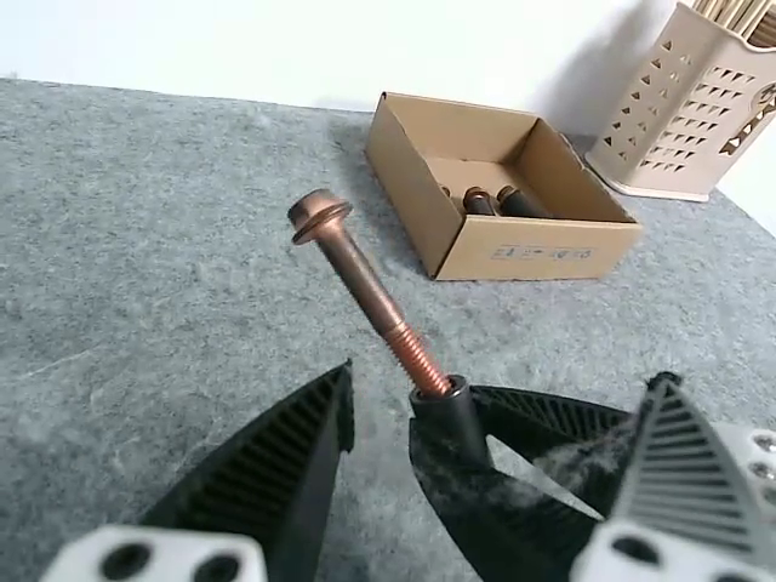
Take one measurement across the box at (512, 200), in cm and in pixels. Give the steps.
True size ≈ 18.3 cm
Edges: (380, 181), (630, 217)
Apparent size = √((630 − 380)² + (217 − 181)²) = 253 px
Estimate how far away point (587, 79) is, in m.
0.56
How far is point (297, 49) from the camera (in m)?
0.42
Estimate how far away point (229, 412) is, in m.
0.24
